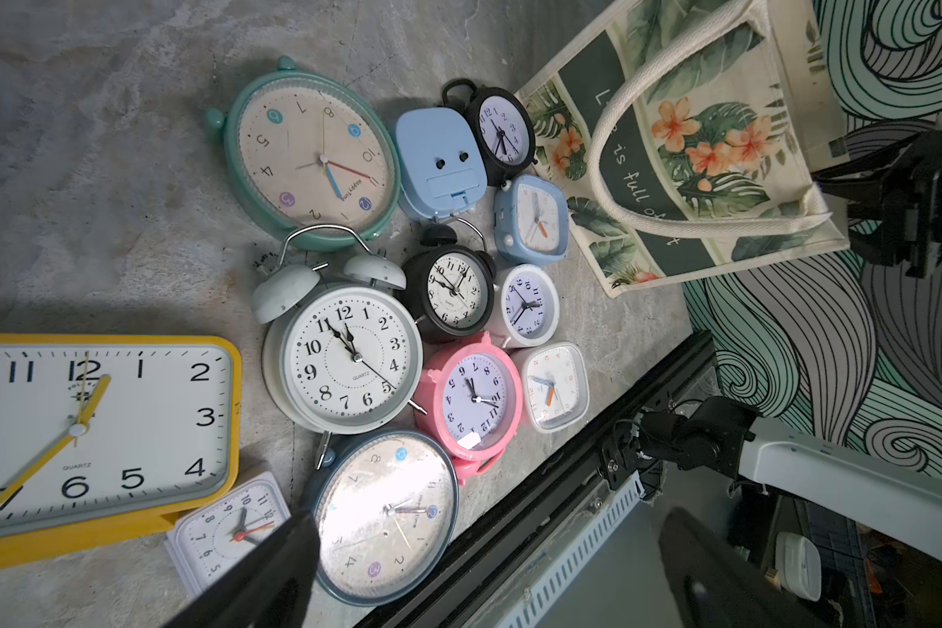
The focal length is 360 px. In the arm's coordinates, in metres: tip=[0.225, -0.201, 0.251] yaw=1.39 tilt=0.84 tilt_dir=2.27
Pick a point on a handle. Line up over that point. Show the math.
Handle: pixel (703, 34)
Where the gripper would land: (331, 428)
Offset right in the picture ≈ 0.211 m
Offset up in the picture ≈ 0.272 m
Picture right, in the arm's axes = (cos(yaw), sin(yaw)) = (cos(1.39), sin(1.39)) = (0.180, 0.984)
Picture up, in the arm's axes = (-sin(yaw), cos(yaw)) = (-0.984, 0.180)
Move = offset right × picture right + offset up × picture up = 0.211 × (0.180, 0.984) + 0.272 × (-0.984, 0.180) = (-0.230, 0.257) m
Goal = tip + move = (0.225, -0.201) + (-0.230, 0.257) = (-0.005, 0.056) m
Length of the move = √((-0.230)² + 0.257²) = 0.345 m
Lined up before the move (within 0.02 m)? 0.345 ≥ 0.02, so no
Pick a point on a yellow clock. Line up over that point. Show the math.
Yellow clock: pixel (114, 412)
Where the gripper would land: (331, 428)
Offset right in the picture ≈ -0.113 m
Offset up in the picture ≈ 0.016 m
Picture right, in the arm's axes = (cos(yaw), sin(yaw)) = (cos(1.39), sin(1.39)) = (0.180, 0.984)
Picture up, in the arm's axes = (-sin(yaw), cos(yaw)) = (-0.984, 0.180)
Move = offset right × picture right + offset up × picture up = -0.113 × (0.180, 0.984) + 0.016 × (-0.984, 0.180) = (-0.036, -0.108) m
Goal = tip + move = (0.225, -0.201) + (-0.036, -0.108) = (0.189, -0.309) m
Length of the move = √((-0.036)² + (-0.108)²) = 0.114 m
Lined up before the move (within 0.02 m)? 0.114 ≥ 0.02, so no
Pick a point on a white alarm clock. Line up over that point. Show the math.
White alarm clock: pixel (523, 320)
Where the gripper would land: (331, 428)
Offset right in the picture ≈ 0.201 m
Offset up in the picture ≈ 0.090 m
Picture right, in the arm's axes = (cos(yaw), sin(yaw)) = (cos(1.39), sin(1.39)) = (0.180, 0.984)
Picture up, in the arm's axes = (-sin(yaw), cos(yaw)) = (-0.984, 0.180)
Move = offset right × picture right + offset up × picture up = 0.201 × (0.180, 0.984) + 0.090 × (-0.984, 0.180) = (-0.052, 0.214) m
Goal = tip + move = (0.225, -0.201) + (-0.052, 0.214) = (0.173, 0.013) m
Length of the move = √((-0.052)² + 0.214²) = 0.220 m
Lined up before the move (within 0.02 m)? 0.220 ≥ 0.02, so no
